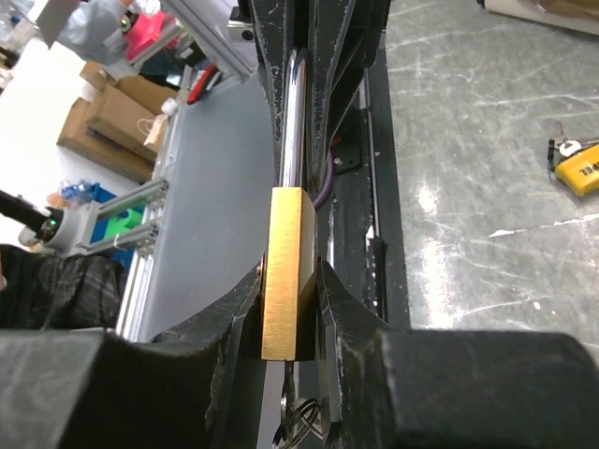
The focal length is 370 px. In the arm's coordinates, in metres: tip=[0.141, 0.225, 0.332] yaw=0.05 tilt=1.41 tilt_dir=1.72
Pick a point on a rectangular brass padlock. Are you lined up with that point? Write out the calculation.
Rectangular brass padlock: pixel (285, 234)
Where the gripper would land if lowered straight down: (467, 367)
Offset right in the image ≈ 0.026 m, after correcting for the viewing angle (in raw pixels, the point is left of the landing spot)
Offset up in the image ≈ -0.009 m, after correcting for the viewing angle (in raw pixels, the point is above the landing spot)
Image right, in the arm's axes = (cos(yaw), sin(yaw)) = (cos(0.05), sin(0.05)) = (0.999, 0.050)
Image up, in the arm's axes = (-sin(yaw), cos(yaw)) = (-0.050, 0.999)
Move = offset right × image right + offset up × image up = 0.026 × (0.999, 0.050) + (-0.009) × (-0.050, 0.999) = (0.026, -0.008) m
Target = tip + move = (0.141, 0.225) + (0.026, -0.008) = (0.167, 0.217) m
Distance to move = √(0.026² + (-0.008)²) = 0.027 m
Lined up (within 0.02 m)? 0.027 ≥ 0.02, so no
